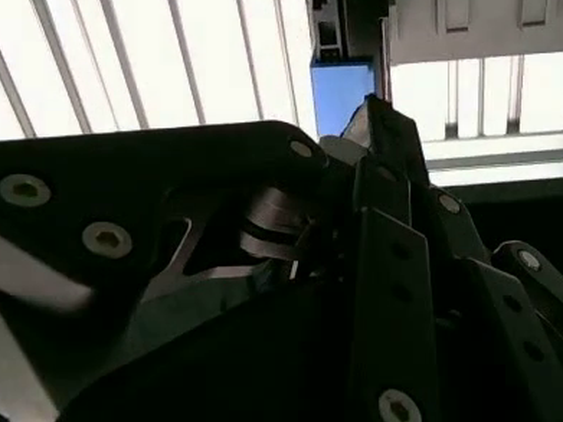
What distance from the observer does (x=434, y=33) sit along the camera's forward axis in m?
0.32

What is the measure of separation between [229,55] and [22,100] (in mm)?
141

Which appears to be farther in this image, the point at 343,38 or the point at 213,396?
the point at 343,38

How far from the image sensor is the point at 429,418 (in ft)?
0.22

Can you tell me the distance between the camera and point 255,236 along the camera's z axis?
11.0 cm

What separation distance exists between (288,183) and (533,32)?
10.37 inches

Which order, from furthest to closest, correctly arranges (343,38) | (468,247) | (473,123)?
(473,123) > (343,38) > (468,247)

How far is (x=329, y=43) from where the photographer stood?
0.18 meters

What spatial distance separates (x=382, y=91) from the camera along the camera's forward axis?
0.614 feet

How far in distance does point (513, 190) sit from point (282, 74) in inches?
43.51

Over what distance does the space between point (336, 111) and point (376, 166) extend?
0.244 feet

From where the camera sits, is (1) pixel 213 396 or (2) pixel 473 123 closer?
(1) pixel 213 396

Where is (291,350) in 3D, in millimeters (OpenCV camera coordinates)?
(2, 18, 77)

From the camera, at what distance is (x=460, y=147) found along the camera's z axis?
36.6cm

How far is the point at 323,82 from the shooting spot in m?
0.18

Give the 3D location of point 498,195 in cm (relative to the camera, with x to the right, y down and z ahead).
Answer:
(52.2, -3.7, 132.2)

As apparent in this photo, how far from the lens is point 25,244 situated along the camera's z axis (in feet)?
0.24

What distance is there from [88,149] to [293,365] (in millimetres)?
45

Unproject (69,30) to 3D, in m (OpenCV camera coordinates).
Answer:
(-0.126, -0.108, 0.350)

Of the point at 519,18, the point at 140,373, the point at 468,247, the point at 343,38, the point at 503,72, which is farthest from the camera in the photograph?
the point at 503,72

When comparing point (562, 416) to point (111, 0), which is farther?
point (111, 0)

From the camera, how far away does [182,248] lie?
3.95 inches

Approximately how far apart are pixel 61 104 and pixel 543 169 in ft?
1.05
